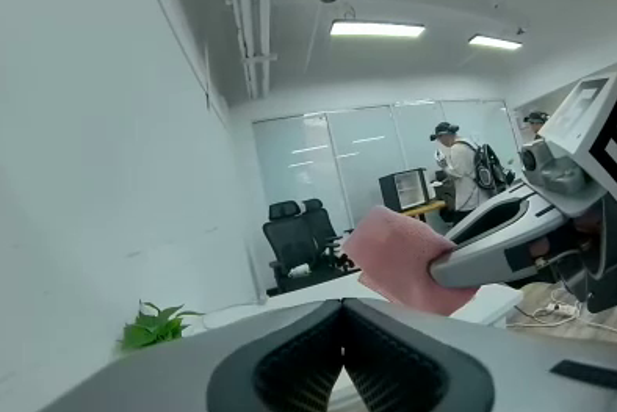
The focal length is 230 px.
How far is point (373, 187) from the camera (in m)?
3.474
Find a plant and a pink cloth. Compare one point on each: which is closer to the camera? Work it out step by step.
Plant: pixel (163, 326), depth: about 41.6 cm
Pink cloth: pixel (392, 248), depth: about 19.3 cm
Depths: 19.3 < 41.6
Closer to the camera: pink cloth
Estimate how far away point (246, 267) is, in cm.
211.7
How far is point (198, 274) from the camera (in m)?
0.926
